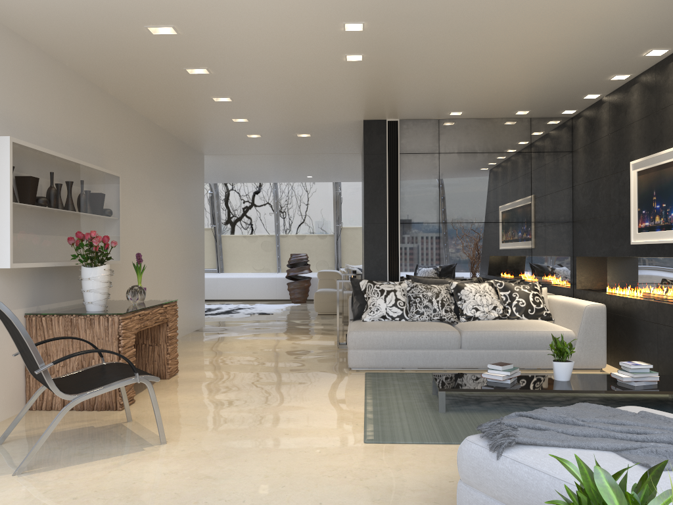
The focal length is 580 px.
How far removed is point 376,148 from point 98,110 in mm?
3267

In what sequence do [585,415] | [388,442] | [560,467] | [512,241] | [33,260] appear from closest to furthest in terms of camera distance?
[560,467] → [585,415] → [388,442] → [33,260] → [512,241]

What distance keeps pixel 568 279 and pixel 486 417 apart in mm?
3637

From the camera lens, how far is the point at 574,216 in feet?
23.7

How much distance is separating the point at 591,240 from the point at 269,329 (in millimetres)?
5041

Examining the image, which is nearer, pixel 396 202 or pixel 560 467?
pixel 560 467

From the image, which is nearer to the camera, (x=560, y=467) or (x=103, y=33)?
(x=560, y=467)

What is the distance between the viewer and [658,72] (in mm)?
5192

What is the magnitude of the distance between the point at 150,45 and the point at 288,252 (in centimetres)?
1078

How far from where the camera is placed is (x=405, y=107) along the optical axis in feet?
22.2

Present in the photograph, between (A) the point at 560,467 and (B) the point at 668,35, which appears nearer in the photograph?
(A) the point at 560,467

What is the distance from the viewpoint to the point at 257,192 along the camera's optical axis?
1499cm

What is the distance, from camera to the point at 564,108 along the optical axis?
6.83 metres

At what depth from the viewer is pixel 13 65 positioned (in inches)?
173

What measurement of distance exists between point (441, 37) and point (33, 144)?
3.23 metres

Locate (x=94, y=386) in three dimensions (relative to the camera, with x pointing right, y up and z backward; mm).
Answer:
(-1463, -814, -3531)

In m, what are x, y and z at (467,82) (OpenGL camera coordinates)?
(1.30, 1.69, -5.79)

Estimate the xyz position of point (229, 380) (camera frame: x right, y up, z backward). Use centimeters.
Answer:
(-103, -122, -558)

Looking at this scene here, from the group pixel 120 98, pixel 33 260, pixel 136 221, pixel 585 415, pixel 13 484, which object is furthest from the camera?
pixel 136 221

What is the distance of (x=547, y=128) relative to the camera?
7.29 m

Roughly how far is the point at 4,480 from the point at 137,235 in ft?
13.3

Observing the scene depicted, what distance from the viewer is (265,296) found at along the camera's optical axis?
1504 centimetres

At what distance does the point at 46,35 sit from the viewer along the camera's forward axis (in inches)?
177
